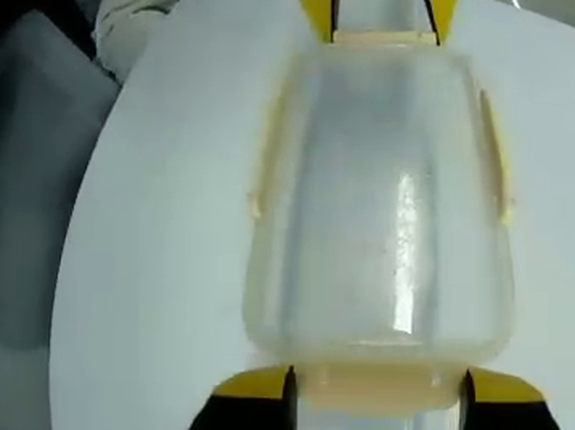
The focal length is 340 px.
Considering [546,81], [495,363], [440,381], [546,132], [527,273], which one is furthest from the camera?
[546,81]

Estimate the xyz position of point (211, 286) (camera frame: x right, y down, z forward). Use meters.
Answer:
(-0.061, 0.055, 0.255)

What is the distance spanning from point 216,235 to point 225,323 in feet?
0.229

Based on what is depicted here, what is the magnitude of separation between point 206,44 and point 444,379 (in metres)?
0.394

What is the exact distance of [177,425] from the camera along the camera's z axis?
21.9cm

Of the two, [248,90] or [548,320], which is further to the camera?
[248,90]

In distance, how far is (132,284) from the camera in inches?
10.34

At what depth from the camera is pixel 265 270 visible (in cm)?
24.9

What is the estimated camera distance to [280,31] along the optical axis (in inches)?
13.81

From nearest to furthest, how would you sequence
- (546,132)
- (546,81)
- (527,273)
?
(527,273) → (546,132) → (546,81)

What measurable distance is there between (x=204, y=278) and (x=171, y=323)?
0.153 feet

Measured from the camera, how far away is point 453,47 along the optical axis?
0.322 metres

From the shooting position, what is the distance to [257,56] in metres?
0.337

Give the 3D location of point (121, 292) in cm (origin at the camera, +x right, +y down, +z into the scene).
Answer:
(-14.7, 6.5, 26.1)

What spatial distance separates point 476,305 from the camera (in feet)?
0.722

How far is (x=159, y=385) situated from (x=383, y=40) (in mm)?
290

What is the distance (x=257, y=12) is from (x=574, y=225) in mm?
434

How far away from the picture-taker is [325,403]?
11.0cm

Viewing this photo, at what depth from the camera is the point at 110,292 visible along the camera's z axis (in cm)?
26.3

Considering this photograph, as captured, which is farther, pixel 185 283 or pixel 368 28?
pixel 368 28

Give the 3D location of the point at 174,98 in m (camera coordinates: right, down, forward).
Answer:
(-0.125, -0.118, 0.328)

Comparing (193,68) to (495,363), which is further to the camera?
(193,68)

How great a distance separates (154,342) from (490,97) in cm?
39.4
